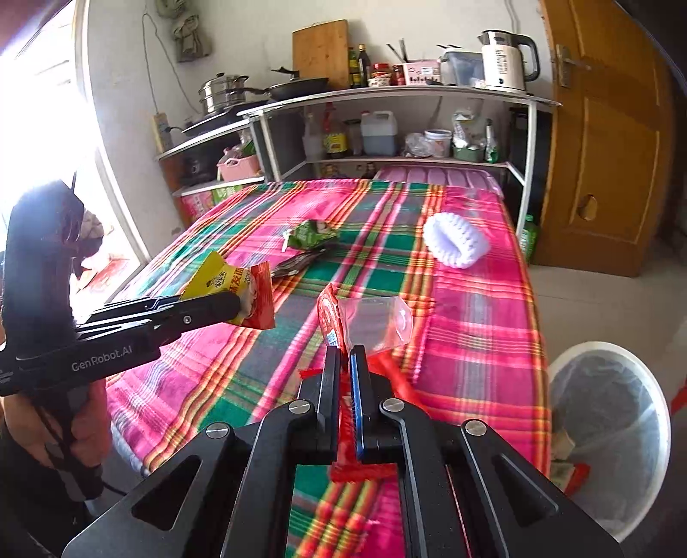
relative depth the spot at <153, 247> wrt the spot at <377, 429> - 111.2 cm.
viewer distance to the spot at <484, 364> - 17.8 cm.
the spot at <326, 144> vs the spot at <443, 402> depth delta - 96.7 cm.
